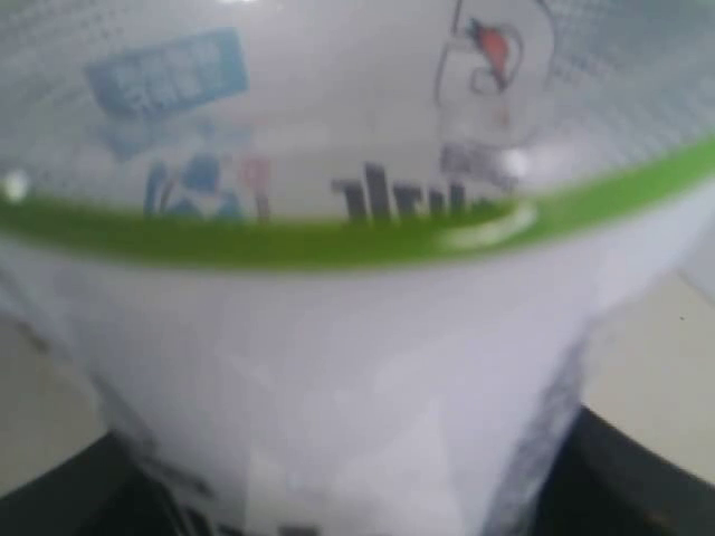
In this photo, of the spot at pixel x=693, y=258 and the spot at pixel x=621, y=357, the one closer to the camera is the spot at pixel x=621, y=357.
The actual distance between the spot at pixel x=650, y=430 and the spot at pixel x=693, y=258 is close to 4.9 inches.
Seen from the camera, the spot at pixel x=650, y=430 lies at a depth of 8.9 inches.
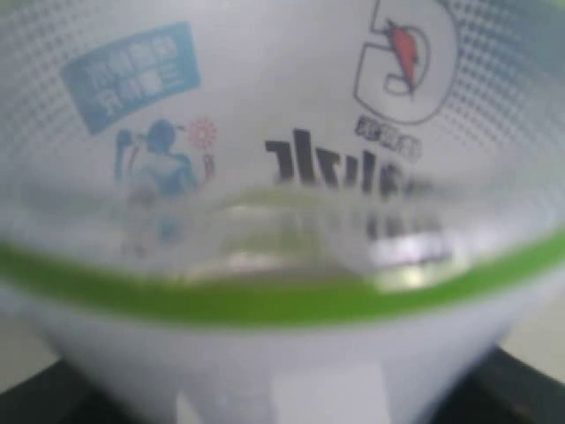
In this photo, of the spot at pixel x=23, y=331 and the spot at pixel x=523, y=354, the one closer to the camera is the spot at pixel x=23, y=331.
The actual distance between the spot at pixel x=23, y=331 and the spot at pixel x=523, y=332 is close to 9.3 inches.
Seen from the camera, the spot at pixel x=523, y=332 lies at a depth of 9.1 inches.
